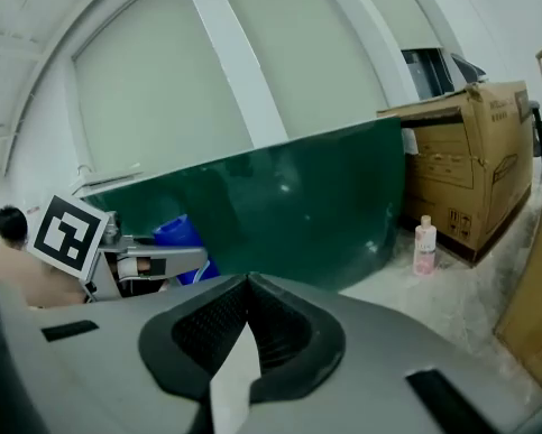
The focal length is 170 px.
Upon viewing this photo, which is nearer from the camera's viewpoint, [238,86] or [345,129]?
[345,129]

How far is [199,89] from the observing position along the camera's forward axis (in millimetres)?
860

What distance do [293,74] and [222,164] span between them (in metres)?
0.935

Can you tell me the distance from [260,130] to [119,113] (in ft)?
4.024

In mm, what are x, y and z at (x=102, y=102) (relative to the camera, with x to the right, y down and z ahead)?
(-1475, -962, 843)

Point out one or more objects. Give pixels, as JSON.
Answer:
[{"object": "pink bottle", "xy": [426, 245]}]

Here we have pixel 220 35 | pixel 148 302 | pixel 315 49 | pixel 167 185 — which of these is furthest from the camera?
pixel 315 49

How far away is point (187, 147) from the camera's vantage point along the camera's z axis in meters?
1.007

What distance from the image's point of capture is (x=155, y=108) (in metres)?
0.891

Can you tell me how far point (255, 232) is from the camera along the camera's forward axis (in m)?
0.392

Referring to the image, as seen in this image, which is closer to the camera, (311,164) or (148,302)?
(148,302)

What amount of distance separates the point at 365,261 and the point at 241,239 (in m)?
0.414

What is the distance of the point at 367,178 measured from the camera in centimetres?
40.1

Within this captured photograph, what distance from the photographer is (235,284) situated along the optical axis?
95 millimetres

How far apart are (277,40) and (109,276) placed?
1.320m

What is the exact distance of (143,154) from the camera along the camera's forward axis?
101.9 centimetres

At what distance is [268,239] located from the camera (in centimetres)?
40.7

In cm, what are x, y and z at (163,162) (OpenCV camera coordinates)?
(-78.6, -38.6, 104.3)
